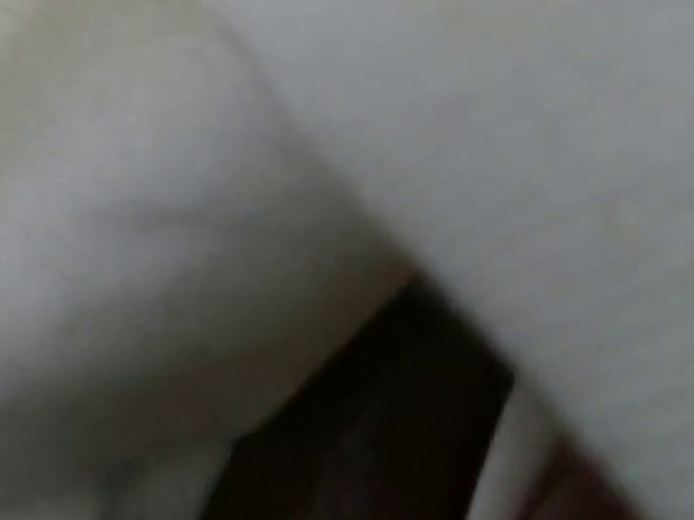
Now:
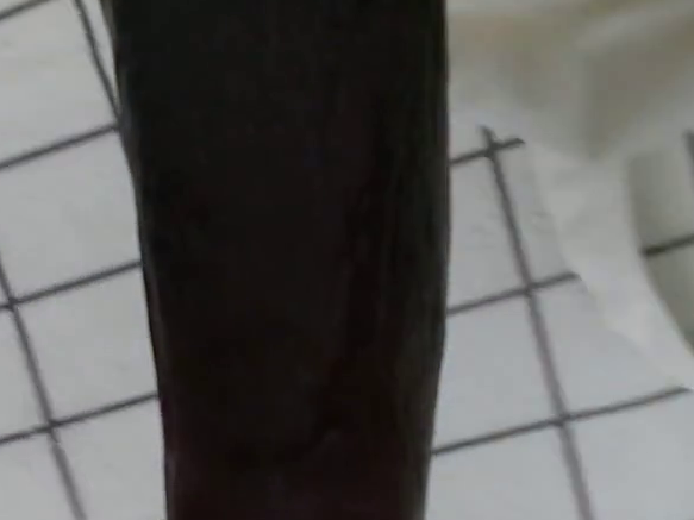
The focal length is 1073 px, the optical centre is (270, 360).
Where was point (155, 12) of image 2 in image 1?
moved
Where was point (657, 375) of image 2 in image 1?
out of view
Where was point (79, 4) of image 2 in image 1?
out of view
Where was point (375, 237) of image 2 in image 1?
moved
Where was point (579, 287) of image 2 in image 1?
out of view
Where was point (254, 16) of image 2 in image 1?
moved
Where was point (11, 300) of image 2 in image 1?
out of view
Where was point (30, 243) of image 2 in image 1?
out of view
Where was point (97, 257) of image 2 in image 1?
out of view
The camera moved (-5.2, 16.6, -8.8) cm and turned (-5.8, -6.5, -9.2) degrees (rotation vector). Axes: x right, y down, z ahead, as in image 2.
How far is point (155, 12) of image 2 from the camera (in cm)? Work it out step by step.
In image 1: it moved, so can't triangulate
Depth: about 8.7 cm
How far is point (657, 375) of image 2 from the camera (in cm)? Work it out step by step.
In image 1: out of view, so can't triangulate
Depth: about 28.4 cm
